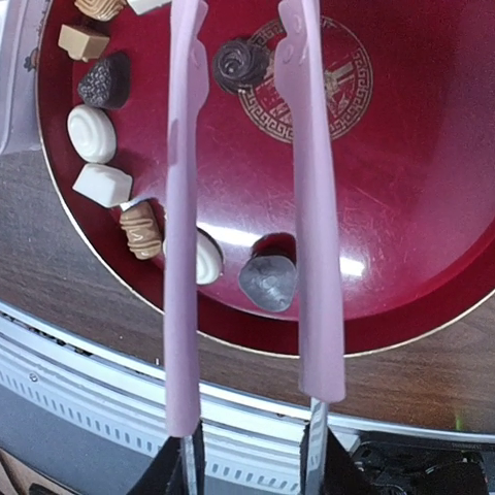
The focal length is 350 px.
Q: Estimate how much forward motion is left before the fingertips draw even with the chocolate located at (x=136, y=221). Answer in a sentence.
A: The chocolate located at (x=136, y=221) is 11.8cm ahead.
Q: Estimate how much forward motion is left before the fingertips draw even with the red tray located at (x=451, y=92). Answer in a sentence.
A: The red tray located at (x=451, y=92) is 10.6cm ahead.
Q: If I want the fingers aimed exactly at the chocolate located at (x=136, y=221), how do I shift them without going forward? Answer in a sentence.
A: The move is 6.4cm to the left and 2.2cm up.
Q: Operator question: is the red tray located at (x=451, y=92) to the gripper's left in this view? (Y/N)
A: N
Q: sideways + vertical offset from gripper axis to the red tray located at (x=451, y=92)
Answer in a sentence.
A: To line the gripper up with the red tray located at (x=451, y=92) in its own frame, it should move 10.5cm to the right and 10.0cm up.
